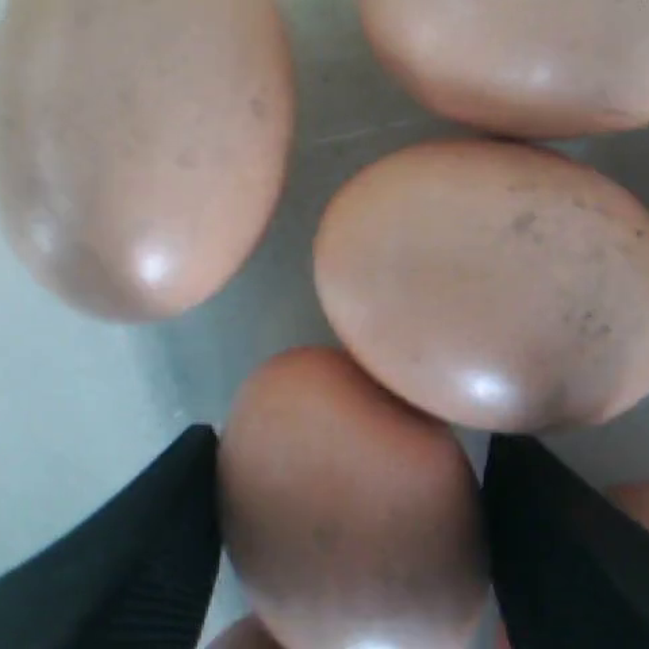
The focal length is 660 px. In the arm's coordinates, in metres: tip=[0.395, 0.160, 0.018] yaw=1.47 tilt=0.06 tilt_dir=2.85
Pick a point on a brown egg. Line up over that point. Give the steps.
Brown egg: at (137, 118)
Spot straight below the gripper: (350, 473)
Offset right in the picture ≈ -0.030 m
Offset up in the picture ≈ 0.061 m
Picture right, in the arm's axes = (cos(yaw), sin(yaw)) = (cos(1.47), sin(1.47)) = (0.101, 0.995)
Picture up, in the arm's axes = (-sin(yaw), cos(yaw)) = (-0.995, 0.101)
Move = offset right * picture right + offset up * picture up = -0.030 * (0.101, 0.995) + 0.061 * (-0.995, 0.101) = (-0.064, -0.024) m
Target = tip + move = (0.395, 0.160) + (-0.064, -0.024) = (0.331, 0.136) m
Length of the move = sqrt((-0.064)^2 + (-0.024)^2) = 0.068 m
Already lined up (within 0.02 m)? 0.068 >= 0.02, so no
